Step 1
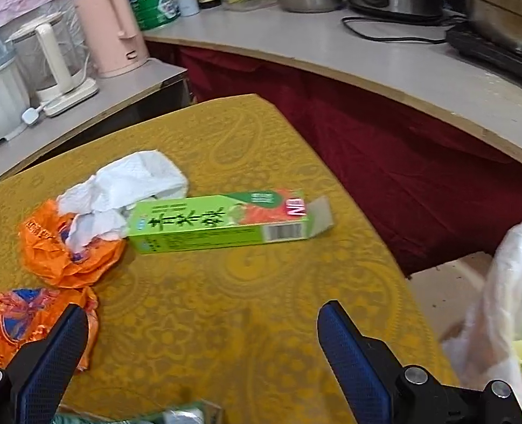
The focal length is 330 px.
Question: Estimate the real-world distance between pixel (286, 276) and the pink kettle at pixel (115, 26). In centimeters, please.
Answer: 72.0 cm.

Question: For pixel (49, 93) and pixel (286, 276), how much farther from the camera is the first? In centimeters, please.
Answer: 36.6 cm.

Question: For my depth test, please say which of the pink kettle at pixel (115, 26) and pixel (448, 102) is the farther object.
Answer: The pink kettle at pixel (115, 26).

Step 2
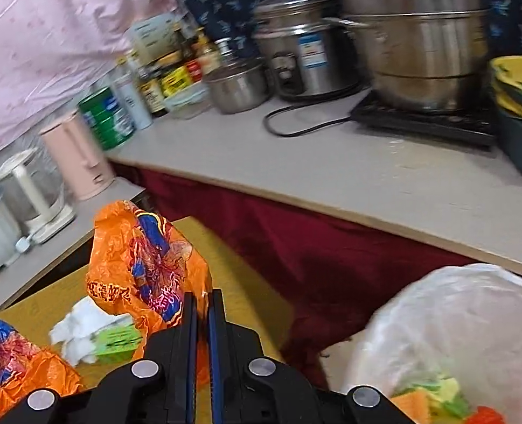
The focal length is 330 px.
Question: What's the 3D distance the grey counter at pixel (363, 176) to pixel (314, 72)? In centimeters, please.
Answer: 34.3 cm.

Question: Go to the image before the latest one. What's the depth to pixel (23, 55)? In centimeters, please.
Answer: 55.6 cm.

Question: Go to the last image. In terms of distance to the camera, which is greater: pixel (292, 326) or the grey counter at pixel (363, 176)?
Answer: Pixel (292, 326).

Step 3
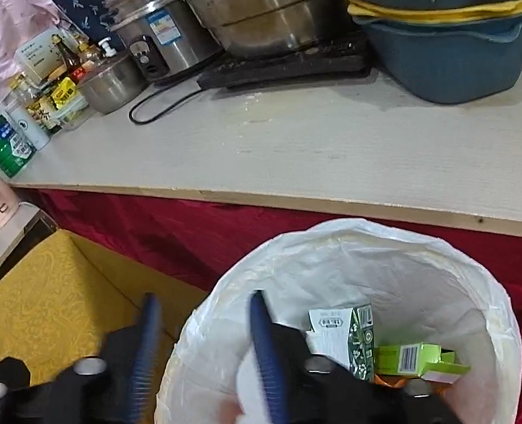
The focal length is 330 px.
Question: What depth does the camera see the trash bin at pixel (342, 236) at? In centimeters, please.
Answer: 25.6 cm.

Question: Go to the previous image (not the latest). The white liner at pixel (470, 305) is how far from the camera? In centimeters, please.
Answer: 33.3 cm.

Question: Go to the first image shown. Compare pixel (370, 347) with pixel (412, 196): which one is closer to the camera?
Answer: Pixel (370, 347).

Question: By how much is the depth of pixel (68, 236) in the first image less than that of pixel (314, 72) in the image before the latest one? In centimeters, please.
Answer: 43.6 cm.

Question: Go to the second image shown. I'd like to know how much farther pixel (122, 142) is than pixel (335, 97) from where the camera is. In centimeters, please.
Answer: 23.2 cm.

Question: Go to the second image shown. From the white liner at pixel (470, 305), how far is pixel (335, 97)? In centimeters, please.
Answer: 57.5 cm.

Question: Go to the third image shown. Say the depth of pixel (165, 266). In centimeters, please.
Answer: 83.0 cm.

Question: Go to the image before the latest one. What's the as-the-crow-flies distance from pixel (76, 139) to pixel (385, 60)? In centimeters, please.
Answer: 75.9 cm.

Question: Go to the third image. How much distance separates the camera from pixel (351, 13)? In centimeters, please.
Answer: 30.8 cm.

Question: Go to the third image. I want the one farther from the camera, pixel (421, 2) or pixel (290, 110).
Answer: Pixel (290, 110).

